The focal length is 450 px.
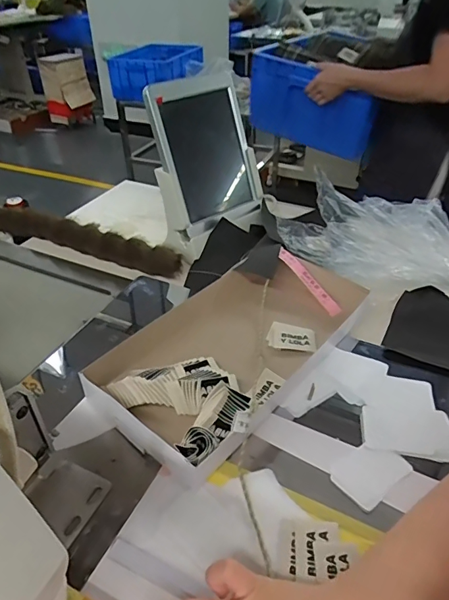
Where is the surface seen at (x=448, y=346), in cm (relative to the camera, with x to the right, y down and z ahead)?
(27.2, 5.6, 54.5)

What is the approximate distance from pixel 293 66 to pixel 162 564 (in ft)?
3.531

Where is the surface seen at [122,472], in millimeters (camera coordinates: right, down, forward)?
(-88, 150, 390)

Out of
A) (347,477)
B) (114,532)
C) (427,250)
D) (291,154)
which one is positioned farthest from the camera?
(291,154)

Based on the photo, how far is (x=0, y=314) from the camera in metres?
0.551

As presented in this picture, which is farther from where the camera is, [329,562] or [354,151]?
[354,151]

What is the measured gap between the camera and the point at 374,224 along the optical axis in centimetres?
60.8

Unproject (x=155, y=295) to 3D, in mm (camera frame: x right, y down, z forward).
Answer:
(-88, -5, 569)

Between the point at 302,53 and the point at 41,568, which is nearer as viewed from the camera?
the point at 41,568

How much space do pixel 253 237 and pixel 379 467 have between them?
1.291ft

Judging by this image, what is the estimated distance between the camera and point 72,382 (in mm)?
468

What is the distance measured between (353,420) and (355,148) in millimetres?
958

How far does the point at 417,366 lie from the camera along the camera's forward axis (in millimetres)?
499

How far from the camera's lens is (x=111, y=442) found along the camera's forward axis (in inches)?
16.22

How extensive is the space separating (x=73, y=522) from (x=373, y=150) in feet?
3.750

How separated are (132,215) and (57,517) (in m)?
0.576

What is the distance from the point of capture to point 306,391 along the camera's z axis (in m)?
0.460

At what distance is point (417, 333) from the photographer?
56.2 cm

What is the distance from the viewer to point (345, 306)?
558 millimetres

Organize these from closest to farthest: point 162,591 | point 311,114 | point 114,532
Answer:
point 162,591 → point 114,532 → point 311,114

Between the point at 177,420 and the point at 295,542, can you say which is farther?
the point at 177,420

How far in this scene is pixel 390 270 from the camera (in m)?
0.572

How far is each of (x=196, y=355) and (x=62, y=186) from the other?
2.229 m
